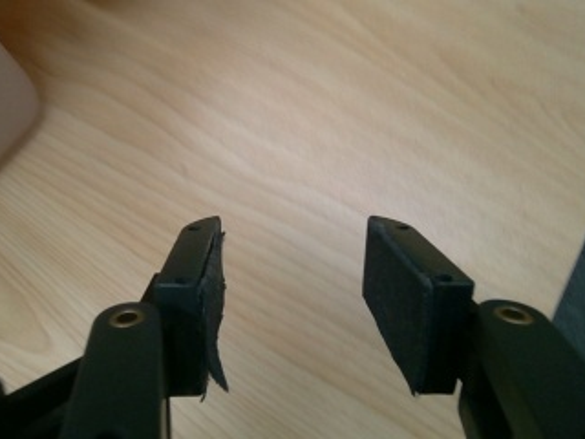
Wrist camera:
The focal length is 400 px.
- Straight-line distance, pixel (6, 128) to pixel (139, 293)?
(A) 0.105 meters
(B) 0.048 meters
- (A)
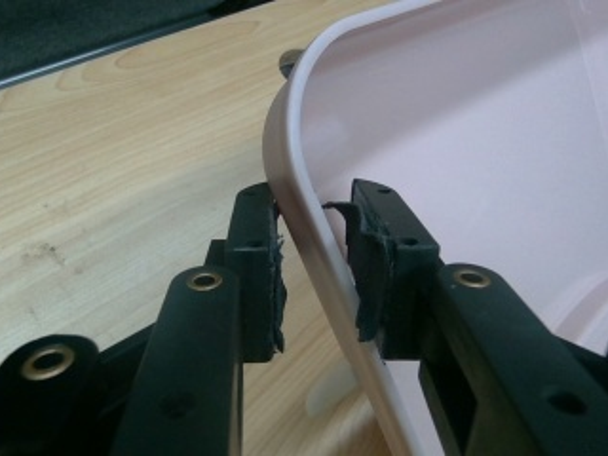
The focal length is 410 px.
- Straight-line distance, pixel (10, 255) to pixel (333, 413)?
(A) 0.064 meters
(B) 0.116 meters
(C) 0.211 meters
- (C)
